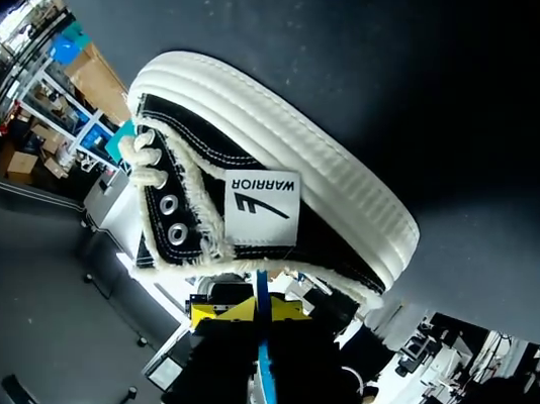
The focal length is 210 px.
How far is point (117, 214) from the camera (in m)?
3.030
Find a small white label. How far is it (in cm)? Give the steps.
Pixel: (262, 198)
Endpoints: (262, 171), (262, 245)
Apparent size = 245 - 171 = 74 px
True size ≈ 3.5 cm
Distance = focal length · true size / apparent size = 210 · 3.5 / 74 = 9.9 cm
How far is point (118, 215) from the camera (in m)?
3.035
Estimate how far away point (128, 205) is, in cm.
305.8
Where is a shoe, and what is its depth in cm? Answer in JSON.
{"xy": [210, 124], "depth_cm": 10.2}
